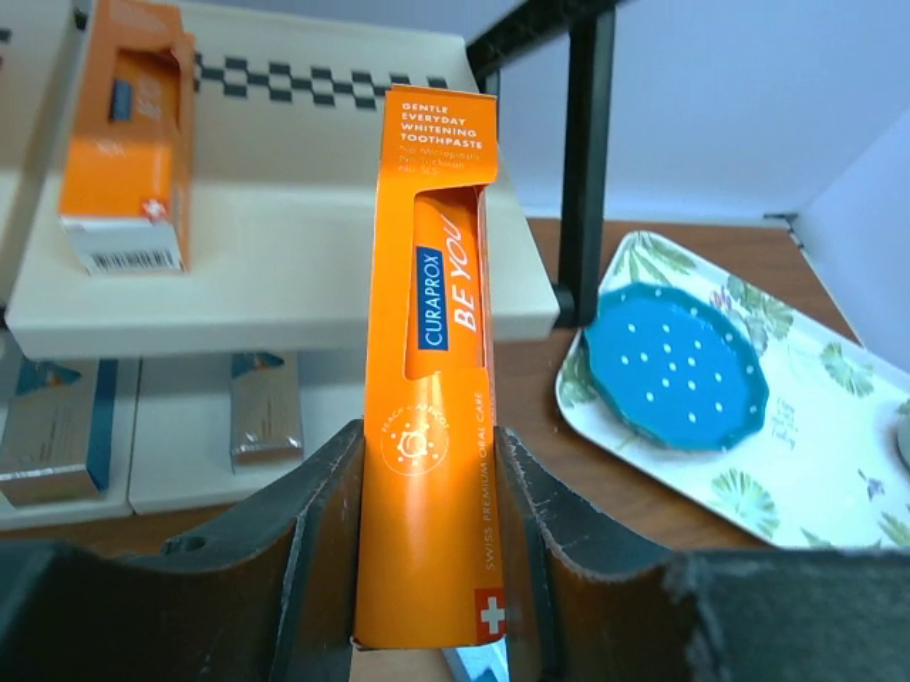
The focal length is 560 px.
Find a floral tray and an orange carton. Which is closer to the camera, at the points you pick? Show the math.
Floral tray: at (819, 479), depth ≈ 54.1 cm
Orange carton: at (431, 569), depth ≈ 11.5 cm
Depths: 11.5 < 54.1
Closer to the camera: orange carton
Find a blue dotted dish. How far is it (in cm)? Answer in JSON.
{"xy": [677, 372], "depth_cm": 55.6}
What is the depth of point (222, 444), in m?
0.40
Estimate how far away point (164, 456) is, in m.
0.39
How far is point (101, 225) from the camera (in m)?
0.20
